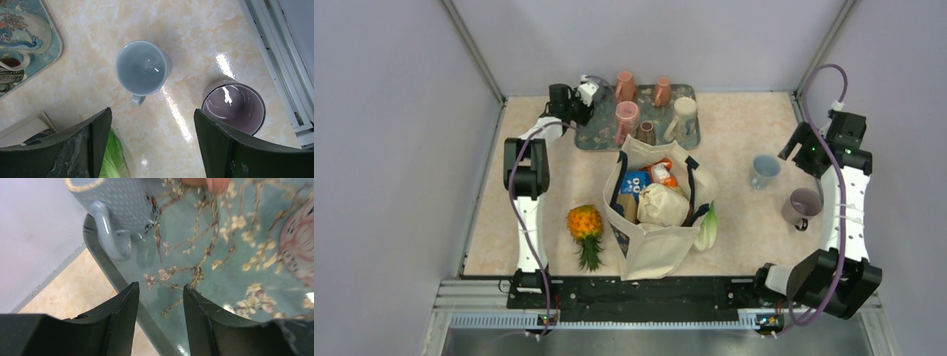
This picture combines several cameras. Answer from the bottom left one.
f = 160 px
<question>Determine the left-right offset of the blue-grey dotted mug at (122, 204) from the fingertips.</question>
<answer>left: 32 millimetres</answer>
<question>Please report the distance between the fingertips and the floral tray at (222, 285).</question>
<answer>approx. 67 millimetres</answer>
<question>How far does the hand need to go straight ahead to be even with the blue-grey dotted mug at (122, 204)?</question>
<answer>approx. 49 millimetres</answer>
